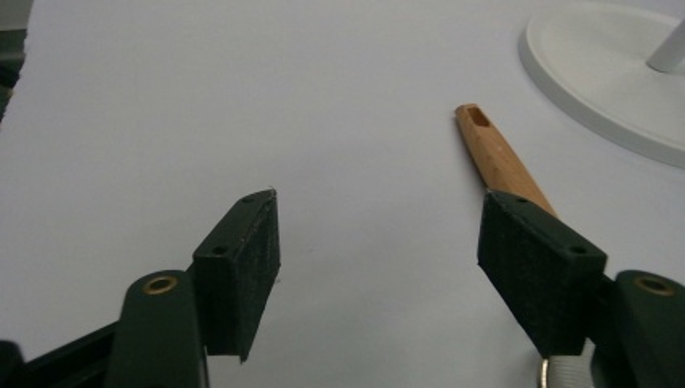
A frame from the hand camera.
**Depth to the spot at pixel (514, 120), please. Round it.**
0.23 meters

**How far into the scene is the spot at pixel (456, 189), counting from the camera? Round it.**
0.19 meters

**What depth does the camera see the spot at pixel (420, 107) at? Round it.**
0.23 meters

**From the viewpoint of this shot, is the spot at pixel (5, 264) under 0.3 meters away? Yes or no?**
Yes

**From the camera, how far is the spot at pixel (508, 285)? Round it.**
0.09 meters

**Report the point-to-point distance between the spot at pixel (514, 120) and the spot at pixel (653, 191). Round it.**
0.09 meters

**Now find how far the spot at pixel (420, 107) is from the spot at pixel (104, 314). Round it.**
0.20 meters

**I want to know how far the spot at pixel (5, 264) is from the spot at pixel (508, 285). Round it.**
0.19 meters

